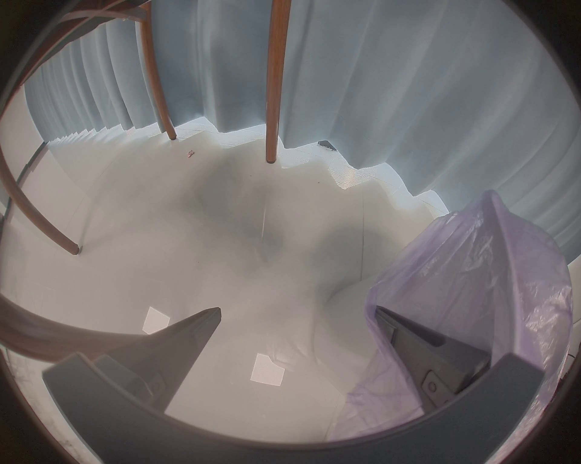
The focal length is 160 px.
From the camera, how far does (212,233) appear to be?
10.81 inches

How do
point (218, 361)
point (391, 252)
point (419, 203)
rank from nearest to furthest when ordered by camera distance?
point (218, 361)
point (391, 252)
point (419, 203)

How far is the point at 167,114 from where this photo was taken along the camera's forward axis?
30.6 centimetres

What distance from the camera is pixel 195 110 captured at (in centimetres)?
37.8

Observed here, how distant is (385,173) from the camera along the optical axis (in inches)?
17.84

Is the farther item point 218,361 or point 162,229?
point 162,229

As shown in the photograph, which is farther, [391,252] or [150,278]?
[391,252]

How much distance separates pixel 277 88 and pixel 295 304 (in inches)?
14.75

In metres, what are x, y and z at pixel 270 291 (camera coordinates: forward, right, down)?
(0.247, -0.033, 0.097)

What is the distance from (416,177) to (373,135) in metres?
0.187

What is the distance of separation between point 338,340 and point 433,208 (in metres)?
0.552

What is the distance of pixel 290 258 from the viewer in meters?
0.278

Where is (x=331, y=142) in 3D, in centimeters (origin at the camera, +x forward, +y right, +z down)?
(39.5, 11.5, -25.3)

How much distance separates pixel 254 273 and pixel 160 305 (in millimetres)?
176

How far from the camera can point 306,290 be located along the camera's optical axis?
25.6 centimetres

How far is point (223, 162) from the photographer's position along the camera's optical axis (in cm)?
36.0

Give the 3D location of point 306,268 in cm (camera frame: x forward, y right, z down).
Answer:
(27.3, 2.8, 6.4)

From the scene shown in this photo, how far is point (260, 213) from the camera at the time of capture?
0.310 meters

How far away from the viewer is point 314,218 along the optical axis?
1.061 ft

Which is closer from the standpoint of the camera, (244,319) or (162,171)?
(244,319)

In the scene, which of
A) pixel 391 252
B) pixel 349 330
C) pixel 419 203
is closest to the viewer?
pixel 349 330

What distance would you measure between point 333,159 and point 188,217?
0.409m

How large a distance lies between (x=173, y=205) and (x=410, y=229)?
1.911 feet
